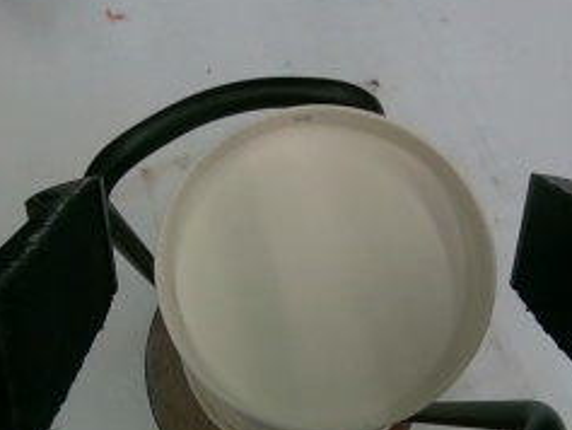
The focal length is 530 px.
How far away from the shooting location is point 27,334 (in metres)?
0.072

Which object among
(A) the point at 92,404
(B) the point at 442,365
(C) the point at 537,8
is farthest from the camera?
(C) the point at 537,8

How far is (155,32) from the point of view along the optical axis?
26.8 cm

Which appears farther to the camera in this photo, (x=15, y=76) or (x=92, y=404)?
(x=15, y=76)

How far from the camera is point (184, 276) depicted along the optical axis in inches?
3.57

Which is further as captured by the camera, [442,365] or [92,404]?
[92,404]

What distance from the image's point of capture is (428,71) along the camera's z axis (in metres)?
0.267

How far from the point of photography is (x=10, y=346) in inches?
2.68

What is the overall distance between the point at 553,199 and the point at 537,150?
0.175 meters

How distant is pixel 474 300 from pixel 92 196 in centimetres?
6.9

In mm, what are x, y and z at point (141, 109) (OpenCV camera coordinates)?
(-69, -50, 251)

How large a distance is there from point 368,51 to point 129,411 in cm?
20.2

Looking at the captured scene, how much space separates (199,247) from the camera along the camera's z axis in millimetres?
92

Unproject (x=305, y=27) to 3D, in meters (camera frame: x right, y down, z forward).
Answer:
(0.010, -0.096, 0.273)

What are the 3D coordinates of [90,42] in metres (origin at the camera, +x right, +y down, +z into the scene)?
(-0.098, -0.087, 0.264)

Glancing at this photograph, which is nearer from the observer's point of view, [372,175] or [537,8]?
[372,175]

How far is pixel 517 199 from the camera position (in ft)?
0.801

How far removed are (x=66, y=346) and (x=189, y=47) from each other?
212 millimetres

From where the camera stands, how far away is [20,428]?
70 millimetres

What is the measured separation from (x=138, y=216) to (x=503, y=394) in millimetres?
171

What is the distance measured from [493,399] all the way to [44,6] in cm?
28.4

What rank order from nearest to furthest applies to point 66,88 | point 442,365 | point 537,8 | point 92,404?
point 442,365 → point 92,404 → point 66,88 → point 537,8

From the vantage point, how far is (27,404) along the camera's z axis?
71 millimetres
